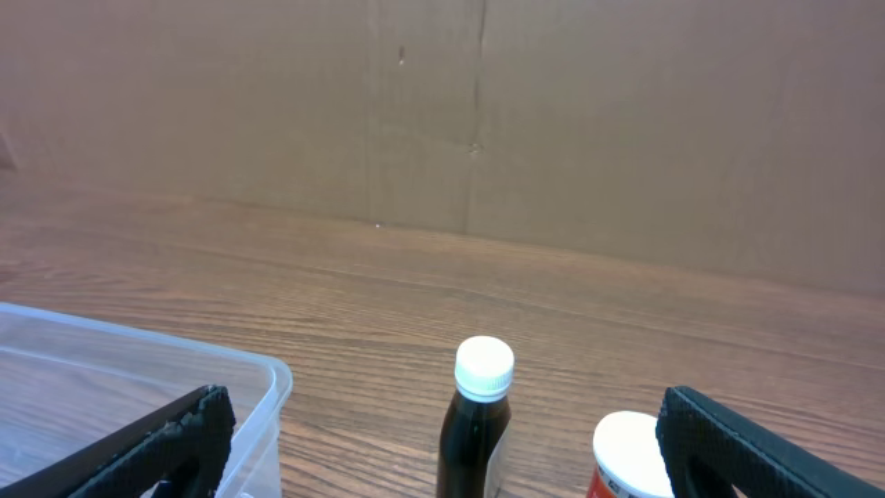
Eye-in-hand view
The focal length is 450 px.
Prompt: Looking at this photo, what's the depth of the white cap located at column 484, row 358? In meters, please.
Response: Its depth is about 0.176 meters.

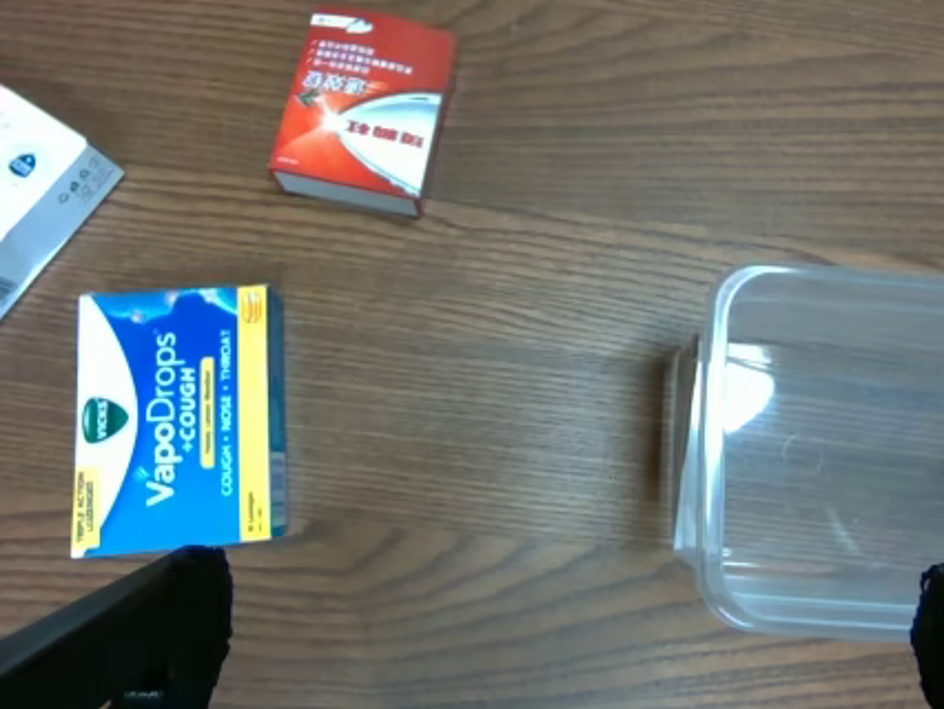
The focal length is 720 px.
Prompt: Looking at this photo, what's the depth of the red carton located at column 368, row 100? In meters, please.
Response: Its depth is about 0.336 meters.

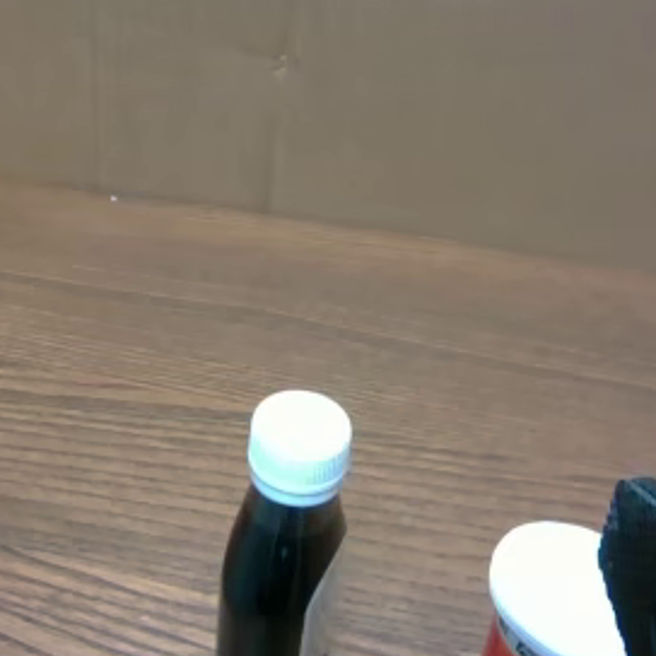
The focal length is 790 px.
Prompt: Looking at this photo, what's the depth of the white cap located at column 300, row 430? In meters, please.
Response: Its depth is about 0.176 meters.

